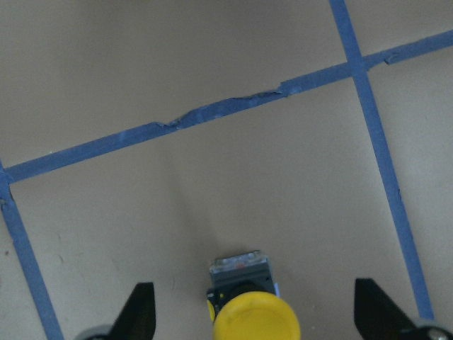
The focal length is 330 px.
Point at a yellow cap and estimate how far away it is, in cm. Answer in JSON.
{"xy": [255, 315], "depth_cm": 16.0}
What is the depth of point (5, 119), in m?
0.20
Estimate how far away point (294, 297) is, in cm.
21.8
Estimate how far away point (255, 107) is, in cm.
21.1
